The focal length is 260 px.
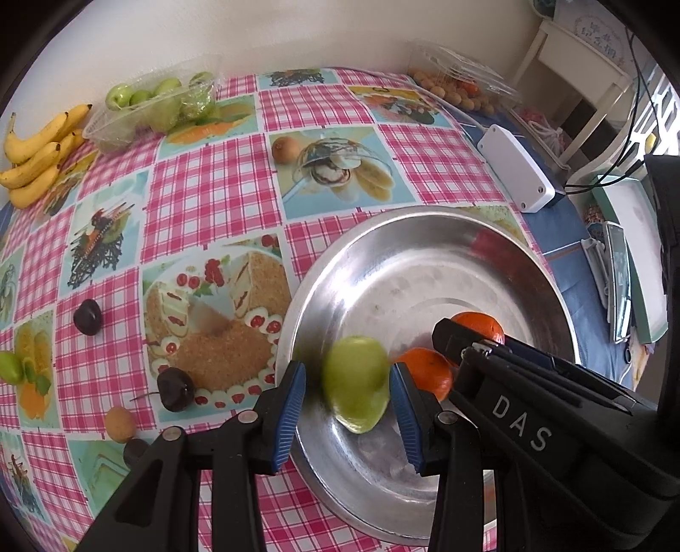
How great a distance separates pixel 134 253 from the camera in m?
0.16

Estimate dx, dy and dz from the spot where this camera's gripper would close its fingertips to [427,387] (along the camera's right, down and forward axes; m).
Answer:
(0.047, 0.015, 0.004)

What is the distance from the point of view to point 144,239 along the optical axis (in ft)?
0.55

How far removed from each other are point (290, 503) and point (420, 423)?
11.8cm

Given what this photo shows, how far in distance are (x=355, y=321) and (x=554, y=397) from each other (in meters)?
0.13

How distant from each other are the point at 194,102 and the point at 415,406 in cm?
33.3

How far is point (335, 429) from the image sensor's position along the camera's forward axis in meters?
0.14

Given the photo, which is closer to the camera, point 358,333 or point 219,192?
point 358,333

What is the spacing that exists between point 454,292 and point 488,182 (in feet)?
0.55

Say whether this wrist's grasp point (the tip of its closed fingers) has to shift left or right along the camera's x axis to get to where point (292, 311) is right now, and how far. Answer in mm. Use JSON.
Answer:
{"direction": "left", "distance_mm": 27}

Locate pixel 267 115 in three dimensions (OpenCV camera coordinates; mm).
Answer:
(-86, -205, 229)

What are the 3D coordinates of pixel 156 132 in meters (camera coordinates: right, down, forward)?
(-0.227, -0.202, 0.204)

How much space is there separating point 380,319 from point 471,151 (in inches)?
10.22

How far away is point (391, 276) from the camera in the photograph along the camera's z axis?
0.18 metres

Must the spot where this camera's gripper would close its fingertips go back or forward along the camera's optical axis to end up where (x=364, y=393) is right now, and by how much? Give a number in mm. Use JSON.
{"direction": "back", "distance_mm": 21}

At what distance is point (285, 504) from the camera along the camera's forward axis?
12.4 centimetres

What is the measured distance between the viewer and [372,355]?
0.12 m

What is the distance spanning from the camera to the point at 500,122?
329 mm

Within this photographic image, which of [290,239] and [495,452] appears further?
[290,239]

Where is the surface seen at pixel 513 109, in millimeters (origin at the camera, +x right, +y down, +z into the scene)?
(370, -415, 364)

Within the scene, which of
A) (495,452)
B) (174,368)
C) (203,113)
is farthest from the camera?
(203,113)

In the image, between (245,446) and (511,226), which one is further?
(511,226)

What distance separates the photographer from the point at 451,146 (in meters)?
0.26

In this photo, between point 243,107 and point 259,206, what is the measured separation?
176 mm

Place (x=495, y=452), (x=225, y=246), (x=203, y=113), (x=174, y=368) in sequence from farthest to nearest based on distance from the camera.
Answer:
(x=203, y=113)
(x=225, y=246)
(x=174, y=368)
(x=495, y=452)

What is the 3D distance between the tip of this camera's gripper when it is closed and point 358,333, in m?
0.04

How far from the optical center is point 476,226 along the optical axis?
0.585ft
